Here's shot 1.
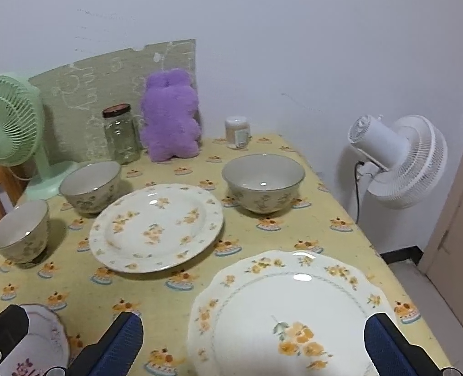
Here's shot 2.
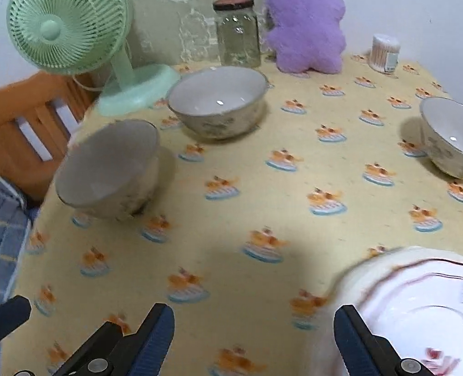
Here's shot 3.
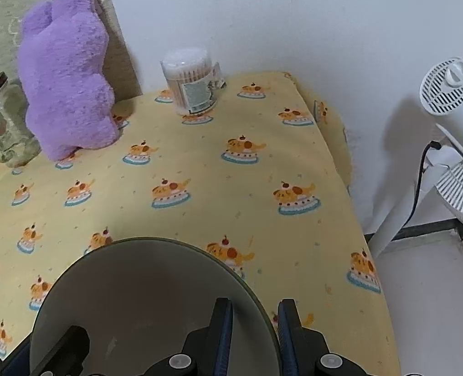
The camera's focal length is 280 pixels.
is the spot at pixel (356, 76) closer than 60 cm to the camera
yes
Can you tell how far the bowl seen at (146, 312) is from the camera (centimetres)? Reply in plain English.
The bowl seen at (146, 312) has a depth from the camera of 13.7 cm.
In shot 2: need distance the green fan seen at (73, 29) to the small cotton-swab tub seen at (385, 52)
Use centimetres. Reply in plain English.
The vector from the green fan seen at (73, 29) to the small cotton-swab tub seen at (385, 52) has a length of 52.1 cm.
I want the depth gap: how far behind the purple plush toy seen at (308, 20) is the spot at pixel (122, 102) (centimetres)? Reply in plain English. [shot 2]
Along the optical axis, the spot at pixel (122, 102) is offset behind the purple plush toy seen at (308, 20) by 6.4 cm.
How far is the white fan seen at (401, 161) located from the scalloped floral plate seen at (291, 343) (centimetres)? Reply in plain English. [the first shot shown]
The Euclidean distance from the white fan seen at (401, 161) to the scalloped floral plate seen at (291, 343) measures 60.6 cm.
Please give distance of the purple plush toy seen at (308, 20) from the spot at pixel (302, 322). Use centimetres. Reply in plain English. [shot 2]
Going straight from the purple plush toy seen at (308, 20) to the spot at pixel (302, 322) covers 45.1 cm.
